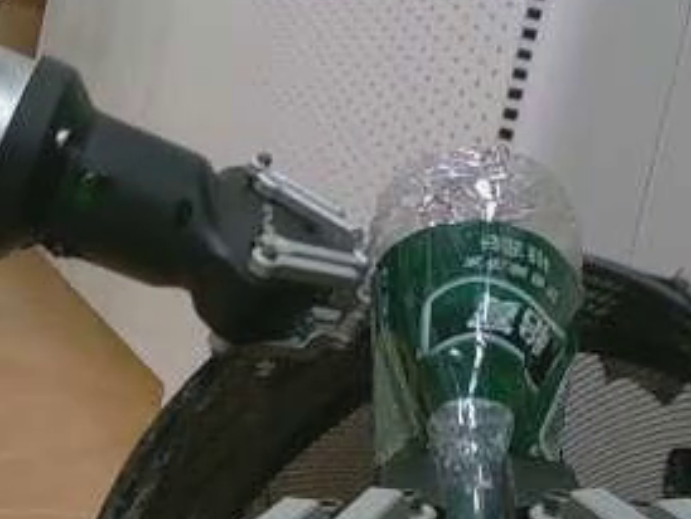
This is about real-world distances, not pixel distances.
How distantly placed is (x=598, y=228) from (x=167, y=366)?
0.763 m

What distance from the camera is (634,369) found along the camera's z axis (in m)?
0.341

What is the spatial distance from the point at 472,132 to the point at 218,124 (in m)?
0.603

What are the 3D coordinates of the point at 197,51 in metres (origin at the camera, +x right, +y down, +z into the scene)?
(-0.202, -0.287, 1.377)

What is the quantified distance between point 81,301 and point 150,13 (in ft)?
2.281

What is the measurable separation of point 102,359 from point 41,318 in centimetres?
24.4

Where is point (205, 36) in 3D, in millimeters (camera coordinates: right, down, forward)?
(-188, -303, 1354)

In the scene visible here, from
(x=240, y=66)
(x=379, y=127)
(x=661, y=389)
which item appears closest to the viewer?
(x=661, y=389)

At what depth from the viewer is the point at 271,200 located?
384 millimetres

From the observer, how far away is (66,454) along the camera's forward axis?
3.936ft

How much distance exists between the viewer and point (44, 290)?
212.3 cm

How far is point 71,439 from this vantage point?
125.1cm

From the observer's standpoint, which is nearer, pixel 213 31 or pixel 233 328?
pixel 233 328

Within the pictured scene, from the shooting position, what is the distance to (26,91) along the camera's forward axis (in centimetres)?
32.8

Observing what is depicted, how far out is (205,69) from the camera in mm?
1334

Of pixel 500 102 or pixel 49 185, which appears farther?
pixel 500 102

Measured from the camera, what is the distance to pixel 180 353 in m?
1.283

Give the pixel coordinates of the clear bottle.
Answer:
(475,298)
